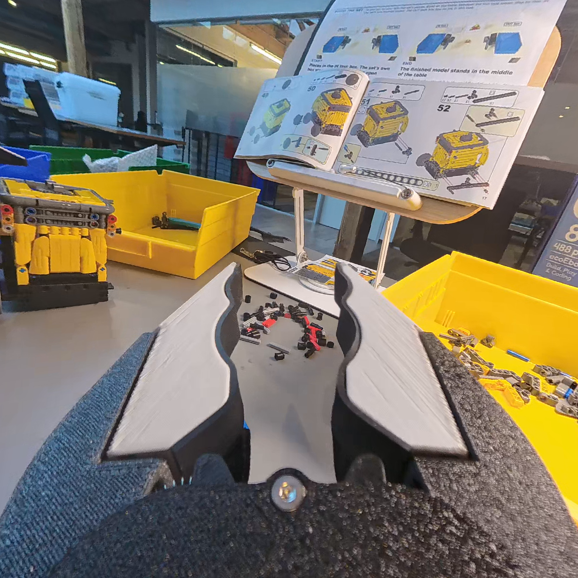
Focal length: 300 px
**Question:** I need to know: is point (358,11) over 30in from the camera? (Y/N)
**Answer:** N

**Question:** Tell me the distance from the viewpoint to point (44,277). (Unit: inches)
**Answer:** Approximately 11.8in

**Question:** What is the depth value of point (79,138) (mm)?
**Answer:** Approximately 3183mm

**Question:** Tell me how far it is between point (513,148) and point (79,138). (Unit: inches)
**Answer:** Approximately 156.7in

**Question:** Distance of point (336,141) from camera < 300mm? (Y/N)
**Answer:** N

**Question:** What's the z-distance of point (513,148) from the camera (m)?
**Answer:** Approximately 0.302m

